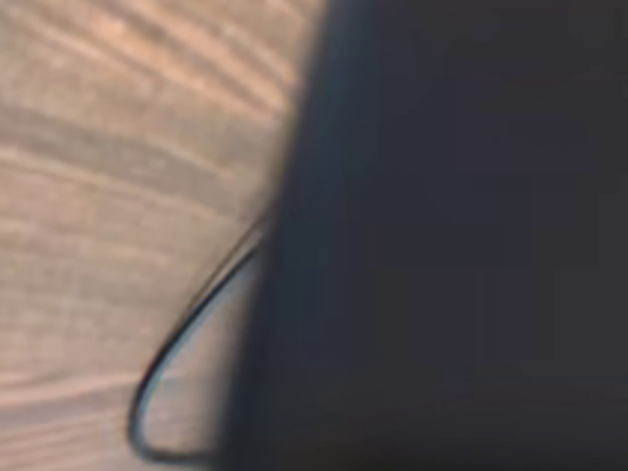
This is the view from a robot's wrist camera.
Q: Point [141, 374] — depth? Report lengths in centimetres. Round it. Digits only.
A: 39
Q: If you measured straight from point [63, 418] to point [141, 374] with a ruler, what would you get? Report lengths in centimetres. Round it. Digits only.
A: 3
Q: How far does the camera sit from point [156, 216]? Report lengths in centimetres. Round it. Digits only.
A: 32
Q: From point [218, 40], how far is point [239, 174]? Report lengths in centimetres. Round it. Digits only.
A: 7
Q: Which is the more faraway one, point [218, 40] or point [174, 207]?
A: point [174, 207]
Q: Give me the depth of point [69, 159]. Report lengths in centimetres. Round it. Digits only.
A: 27
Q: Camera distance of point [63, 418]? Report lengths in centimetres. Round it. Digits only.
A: 38
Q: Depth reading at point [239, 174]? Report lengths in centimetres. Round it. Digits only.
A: 33
